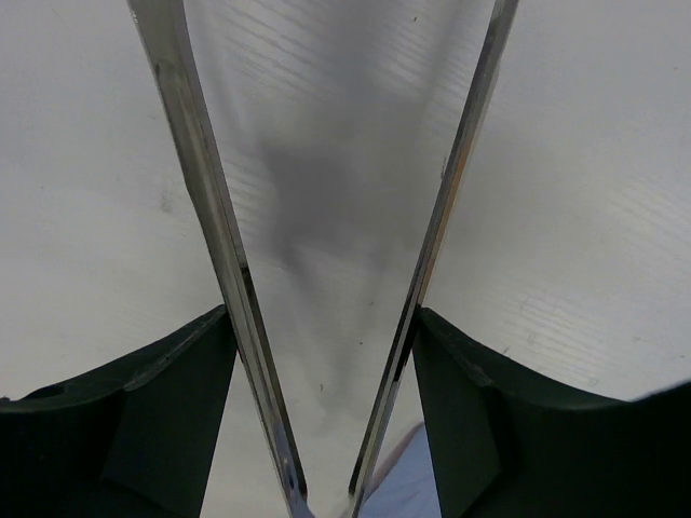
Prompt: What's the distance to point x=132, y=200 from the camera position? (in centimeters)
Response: 16.5 centimeters.

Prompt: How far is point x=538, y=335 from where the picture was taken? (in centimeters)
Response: 19.2 centimeters.

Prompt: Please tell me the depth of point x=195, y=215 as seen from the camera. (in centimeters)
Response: 16.7 centimeters.

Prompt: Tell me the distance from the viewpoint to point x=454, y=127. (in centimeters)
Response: 15.1 centimeters.

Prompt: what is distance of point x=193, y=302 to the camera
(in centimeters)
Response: 18.6 centimeters.

